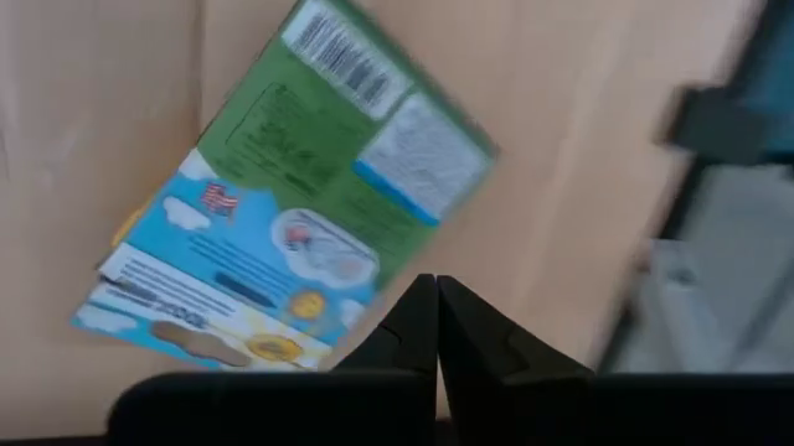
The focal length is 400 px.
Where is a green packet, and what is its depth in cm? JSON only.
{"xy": [338, 160], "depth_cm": 11.5}
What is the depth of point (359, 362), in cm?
6.1
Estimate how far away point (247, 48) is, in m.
0.121
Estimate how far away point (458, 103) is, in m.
0.146
